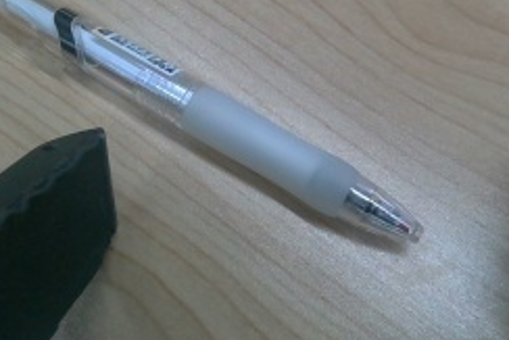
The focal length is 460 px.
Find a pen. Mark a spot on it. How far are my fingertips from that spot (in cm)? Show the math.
Where the fingertips would meet: pixel (329, 144), depth ≈ 11.2 cm
Pen: pixel (313, 176), depth ≈ 9.1 cm
Ahead = object depth - fingertip depth = 9.1 - 11.2 = -2.1 cm
Right of the fingertips ≈ -0.5 cm
Down from the fingertips ≈ 0.5 cm
Total distance = √(ahead² + right² + down²) = √((-2.1)² + (-0.5)² + 0.5²) = 2.2 cm
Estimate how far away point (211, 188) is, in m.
0.100
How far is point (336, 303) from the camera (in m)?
0.089
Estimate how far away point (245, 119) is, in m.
0.096
